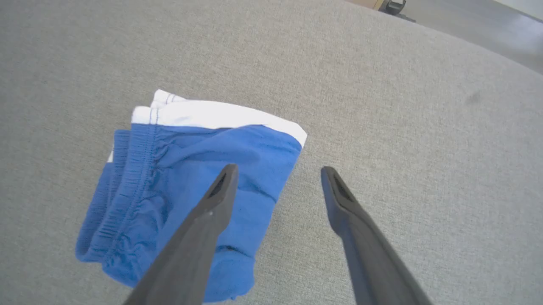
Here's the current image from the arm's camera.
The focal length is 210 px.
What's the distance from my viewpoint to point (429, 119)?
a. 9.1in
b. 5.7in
a. 9.1in

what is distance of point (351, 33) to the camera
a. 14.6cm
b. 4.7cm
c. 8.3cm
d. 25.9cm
d. 25.9cm

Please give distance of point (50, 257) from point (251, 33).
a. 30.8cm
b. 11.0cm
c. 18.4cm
a. 30.8cm

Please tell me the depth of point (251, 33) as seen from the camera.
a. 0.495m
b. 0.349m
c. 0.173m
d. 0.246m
d. 0.246m

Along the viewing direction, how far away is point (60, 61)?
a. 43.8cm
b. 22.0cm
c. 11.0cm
b. 22.0cm

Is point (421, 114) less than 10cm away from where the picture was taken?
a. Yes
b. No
b. No

